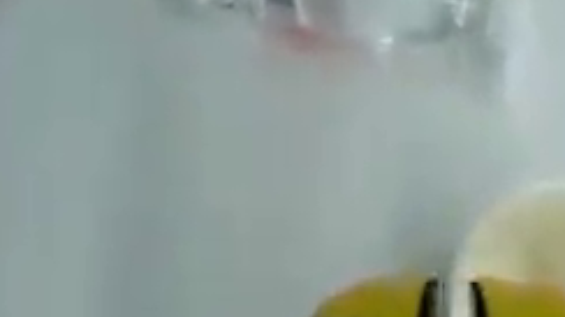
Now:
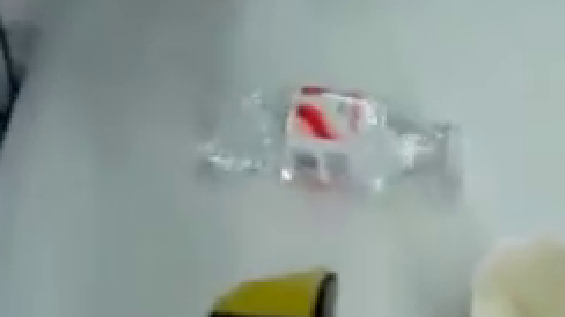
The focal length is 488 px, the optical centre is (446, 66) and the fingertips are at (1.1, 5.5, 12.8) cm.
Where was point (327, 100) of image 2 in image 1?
out of view
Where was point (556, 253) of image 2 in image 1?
out of view
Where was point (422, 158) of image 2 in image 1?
[454, 16]
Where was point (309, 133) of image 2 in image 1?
out of view
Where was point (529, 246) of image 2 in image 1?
out of view
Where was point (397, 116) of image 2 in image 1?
out of view
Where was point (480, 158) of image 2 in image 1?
[540, 36]
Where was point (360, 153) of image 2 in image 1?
out of view
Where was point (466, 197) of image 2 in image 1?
[508, 86]
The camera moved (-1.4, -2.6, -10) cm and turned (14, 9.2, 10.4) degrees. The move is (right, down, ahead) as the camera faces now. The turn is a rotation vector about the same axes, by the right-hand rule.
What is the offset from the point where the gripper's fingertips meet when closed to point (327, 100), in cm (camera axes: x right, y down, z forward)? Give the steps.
Match in image 1: out of view, so can't triangulate
Depth by eye ≈ 29.0 cm
Right of the camera ≈ -7.2 cm
Down from the camera ≈ 2.1 cm
Offset = (right, down, depth) − fingertips = (-7.2, 2.1, 29.0) − (1.1, 5.5, 12.8) = (-8.3, -3.4, 16.2) cm
If I closed now, would that point be between the fingertips? no
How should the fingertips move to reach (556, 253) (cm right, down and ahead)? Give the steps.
Match in image 1: out of view, so can't triangulate
Depth by eye ≈ 22.4 cm
Right of the camera ≈ 5.4 cm
Down from the camera ≈ 9.3 cm
Offset = (right, down, depth) − fingertips = (5.4, 9.3, 22.4) − (1.1, 5.5, 12.8) = (4.3, 3.8, 9.6) cm
If I closed now, would that point be between the fingertips? no
